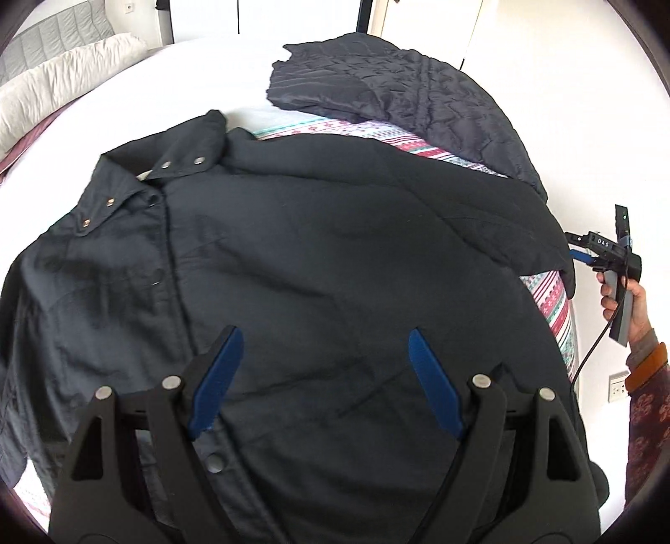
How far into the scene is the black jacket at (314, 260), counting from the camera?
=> Estimated at 223 mm.
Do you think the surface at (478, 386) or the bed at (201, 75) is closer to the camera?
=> That would be the surface at (478, 386).
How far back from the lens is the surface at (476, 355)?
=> I'd estimate 184 mm.
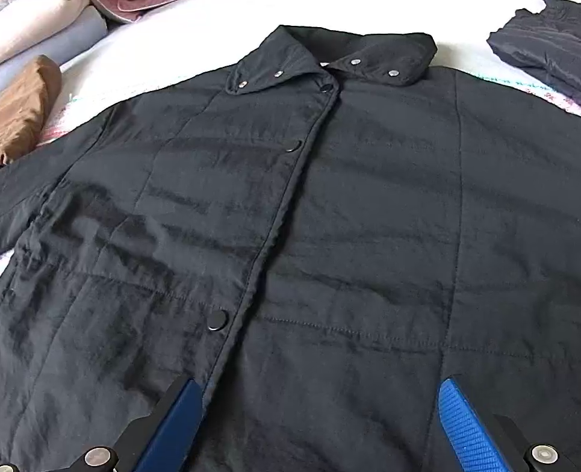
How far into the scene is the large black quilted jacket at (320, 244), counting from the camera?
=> Estimated at 258 mm.
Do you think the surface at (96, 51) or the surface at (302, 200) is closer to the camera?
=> That would be the surface at (302, 200).
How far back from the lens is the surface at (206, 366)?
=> I'd estimate 216 mm.
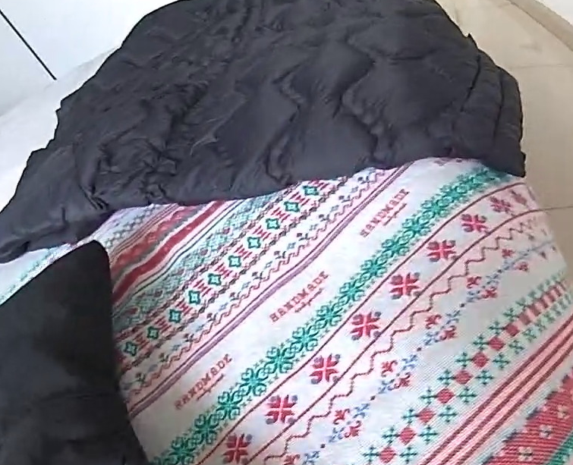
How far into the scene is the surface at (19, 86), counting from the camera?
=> Estimated at 1983 mm.
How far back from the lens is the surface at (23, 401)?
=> I'd estimate 213 mm.
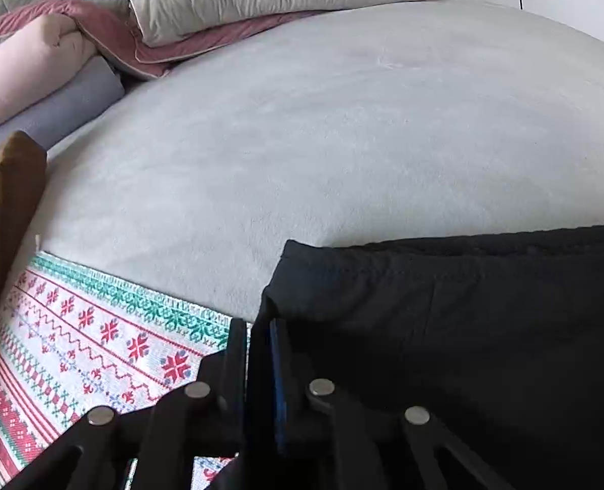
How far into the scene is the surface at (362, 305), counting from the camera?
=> Estimated at 133 mm.
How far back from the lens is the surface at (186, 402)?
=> I'd estimate 65 mm.
